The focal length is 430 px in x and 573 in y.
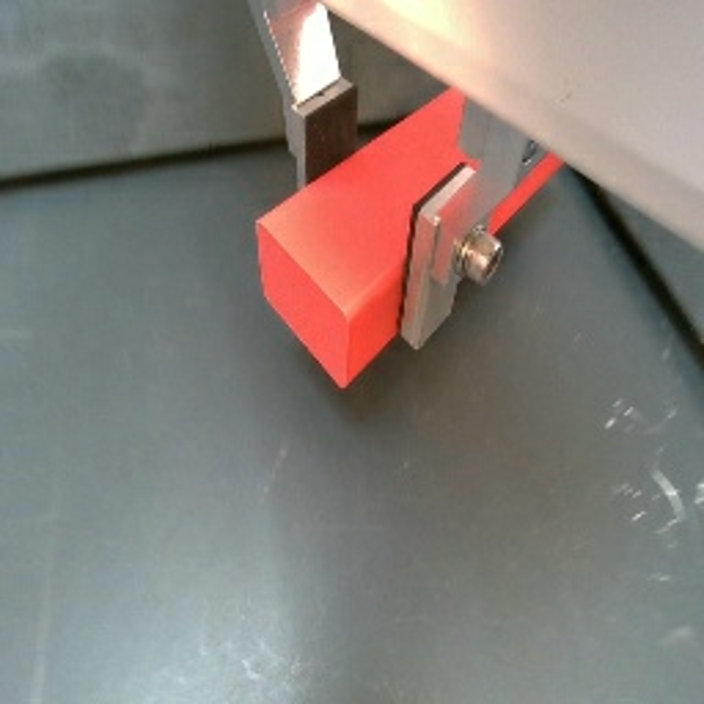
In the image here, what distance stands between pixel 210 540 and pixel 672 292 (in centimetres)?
20.3

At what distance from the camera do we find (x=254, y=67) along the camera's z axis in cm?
21.4

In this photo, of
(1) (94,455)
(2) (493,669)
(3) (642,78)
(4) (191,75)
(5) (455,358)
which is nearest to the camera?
(3) (642,78)

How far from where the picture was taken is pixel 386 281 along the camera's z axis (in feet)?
0.400

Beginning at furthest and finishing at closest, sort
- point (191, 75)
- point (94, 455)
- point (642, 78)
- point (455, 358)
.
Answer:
1. point (191, 75)
2. point (455, 358)
3. point (94, 455)
4. point (642, 78)

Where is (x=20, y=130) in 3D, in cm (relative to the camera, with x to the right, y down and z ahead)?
(-15.1, -7.9, 20.0)

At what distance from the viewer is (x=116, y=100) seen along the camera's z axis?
0.205 meters

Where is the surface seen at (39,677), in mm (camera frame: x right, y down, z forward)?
(-85, 68, 120)

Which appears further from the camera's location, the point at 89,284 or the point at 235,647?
the point at 89,284

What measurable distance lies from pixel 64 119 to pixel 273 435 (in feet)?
0.517

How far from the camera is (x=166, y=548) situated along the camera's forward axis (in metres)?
0.137

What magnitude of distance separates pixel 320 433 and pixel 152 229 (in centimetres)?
11.3

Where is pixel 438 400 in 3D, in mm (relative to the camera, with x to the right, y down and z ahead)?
(36, 13, 166)

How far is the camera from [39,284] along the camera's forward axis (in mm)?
183

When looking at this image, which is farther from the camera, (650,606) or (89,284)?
(89,284)

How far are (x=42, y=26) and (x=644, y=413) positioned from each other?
0.287m

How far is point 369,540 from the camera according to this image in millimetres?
141

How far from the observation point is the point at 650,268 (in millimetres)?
195

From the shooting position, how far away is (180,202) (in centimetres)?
21.0

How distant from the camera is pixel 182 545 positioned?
138mm

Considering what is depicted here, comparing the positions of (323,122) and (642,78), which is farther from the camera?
(323,122)

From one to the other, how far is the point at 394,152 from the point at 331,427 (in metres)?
0.077

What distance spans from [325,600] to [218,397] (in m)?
0.068
